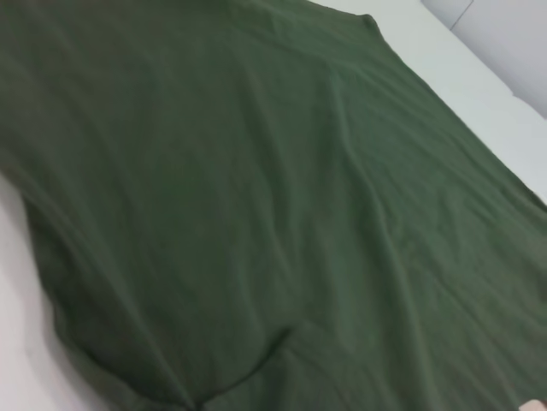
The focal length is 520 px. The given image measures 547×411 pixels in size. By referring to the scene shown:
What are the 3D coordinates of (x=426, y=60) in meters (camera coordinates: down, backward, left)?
(-0.198, -0.697, -0.210)

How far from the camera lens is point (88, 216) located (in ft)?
0.72

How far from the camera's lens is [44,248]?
204 millimetres

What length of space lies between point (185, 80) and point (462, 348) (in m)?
0.24

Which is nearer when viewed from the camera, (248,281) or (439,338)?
(248,281)

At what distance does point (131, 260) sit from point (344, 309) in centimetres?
11.2

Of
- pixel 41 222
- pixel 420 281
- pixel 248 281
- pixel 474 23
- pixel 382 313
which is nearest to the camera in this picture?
pixel 41 222

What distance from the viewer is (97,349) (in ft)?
0.61

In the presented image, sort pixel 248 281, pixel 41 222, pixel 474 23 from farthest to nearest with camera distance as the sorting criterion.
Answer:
pixel 474 23, pixel 248 281, pixel 41 222

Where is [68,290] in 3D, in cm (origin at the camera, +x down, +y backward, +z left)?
(3.0, -19.5, 7.4)

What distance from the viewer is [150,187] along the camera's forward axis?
10.27 inches

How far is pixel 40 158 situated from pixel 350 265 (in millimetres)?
172

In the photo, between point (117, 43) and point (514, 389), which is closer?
point (514, 389)

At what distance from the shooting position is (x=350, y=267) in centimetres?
29.8

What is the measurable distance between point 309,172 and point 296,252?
0.08m

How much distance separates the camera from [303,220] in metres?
0.31

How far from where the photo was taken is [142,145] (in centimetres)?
28.0

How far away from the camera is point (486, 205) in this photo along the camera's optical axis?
45.9 centimetres

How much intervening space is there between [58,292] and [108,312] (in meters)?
0.02

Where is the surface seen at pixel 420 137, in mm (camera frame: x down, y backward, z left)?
(-67, -488, -142)

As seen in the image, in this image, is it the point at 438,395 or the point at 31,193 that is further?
the point at 438,395

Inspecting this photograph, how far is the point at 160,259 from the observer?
0.761 ft

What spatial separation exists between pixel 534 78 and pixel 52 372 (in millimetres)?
879
